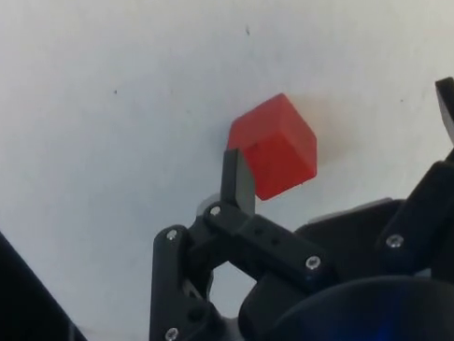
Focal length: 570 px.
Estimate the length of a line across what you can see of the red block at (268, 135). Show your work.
True span ~ 6.8 cm
Opposite edges: (252, 109), (297, 184)
Span in pixels = sqrt((297 - 252)**2 + (184 - 109)**2) = 87 px
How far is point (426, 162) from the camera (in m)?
0.46
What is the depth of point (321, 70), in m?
0.41
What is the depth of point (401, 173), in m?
0.46
